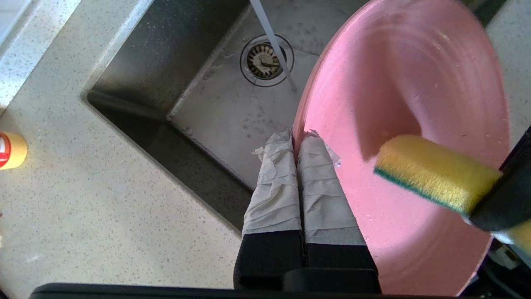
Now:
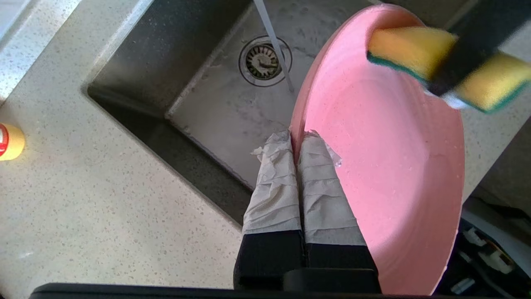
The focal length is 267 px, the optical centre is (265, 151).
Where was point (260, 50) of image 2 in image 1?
[262, 49]
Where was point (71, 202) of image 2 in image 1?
[75, 210]
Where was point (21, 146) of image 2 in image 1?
[24, 154]
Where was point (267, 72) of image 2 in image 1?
[269, 71]
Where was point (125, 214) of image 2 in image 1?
[128, 222]
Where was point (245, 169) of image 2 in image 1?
[247, 171]
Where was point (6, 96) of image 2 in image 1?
[6, 104]
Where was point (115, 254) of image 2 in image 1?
[119, 262]
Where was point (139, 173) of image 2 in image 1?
[140, 182]
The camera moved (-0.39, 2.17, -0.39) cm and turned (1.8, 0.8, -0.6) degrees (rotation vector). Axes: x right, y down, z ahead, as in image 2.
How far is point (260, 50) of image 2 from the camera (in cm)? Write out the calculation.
In image 1: (262, 49)
Lens distortion: small
With the camera's turn undone = (262, 49) rotated by (-1.8, -0.8, 0.6) degrees = (259, 58)
Shift in y = 58 - 50 = 8 px, too small to triangulate
Estimated depth: about 64.5 cm
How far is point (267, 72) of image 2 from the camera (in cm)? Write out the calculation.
In image 1: (269, 71)
Lens distortion: small
With the camera's turn undone = (269, 71) rotated by (-1.8, -0.8, 0.6) degrees = (266, 80)
Shift in y = 80 - 72 = 8 px, too small to triangulate
Estimated depth: about 63.6 cm
